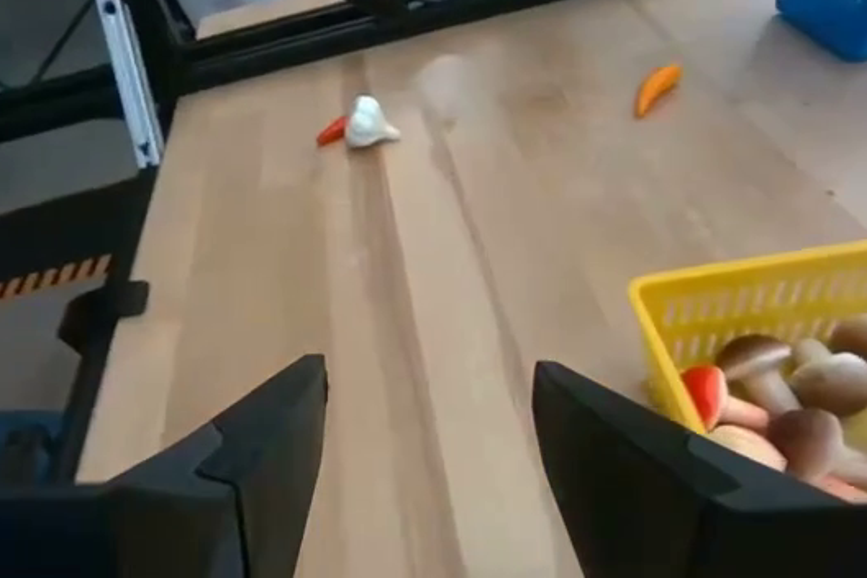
1. How far should the hand move laterally to line up with the yellow basket at 780,297? Round it. Reply in plain English.
The arm's lateral step to align the jaws with the yellow basket at 780,297 is 15 centimetres to the right.
2. How far should the hand move laterally to line up with the blue basket at 853,18? Round it. Reply in plain English.
The arm's lateral step to align the jaws with the blue basket at 853,18 is 29 centimetres to the right.
3. How far should the hand move laterally to line up with the white bulb at 369,130? Round it. Reply in plain English.
The arm's lateral step to align the jaws with the white bulb at 369,130 is 2 centimetres to the left.
4. Along the direction of approach, how far does the white bulb at 369,130 lie ahead of the tips? Round it. Reply in plain English.
The axial distance from the jaws to the white bulb at 369,130 is 31 centimetres.
5. in gripper frame, up/down to the white bulb at 369,130? Round it. Reply in plain English.
The TCP, moving up or down in the tool frame to center on the white bulb at 369,130, needs to go 3 centimetres up.
6. How far in front of the tool tip does the yellow basket at 780,297 sit along the approach axis, ignoring sideways offset? Round it. Reply in plain English.
The remaining forward travel before the fingers are even with the yellow basket at 780,297 is 10 centimetres.
7. What's the camera's distance to the blue basket at 853,18? Round it. Reply in plain English.
In this image, the depth of the blue basket at 853,18 is roughly 34 centimetres.
